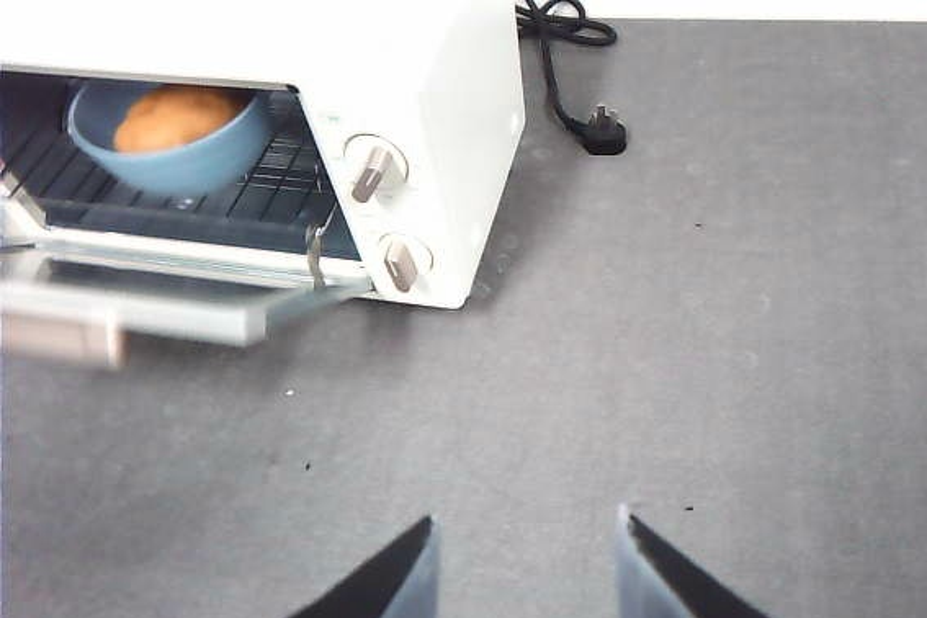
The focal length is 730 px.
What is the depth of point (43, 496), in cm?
48.6
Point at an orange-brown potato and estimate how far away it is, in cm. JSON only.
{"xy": [172, 115], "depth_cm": 45.1}
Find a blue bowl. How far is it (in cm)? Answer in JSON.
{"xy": [190, 170], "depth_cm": 45.9}
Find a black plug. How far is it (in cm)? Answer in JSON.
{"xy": [605, 138], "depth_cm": 62.8}
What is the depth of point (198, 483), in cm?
48.5
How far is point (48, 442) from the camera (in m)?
0.508
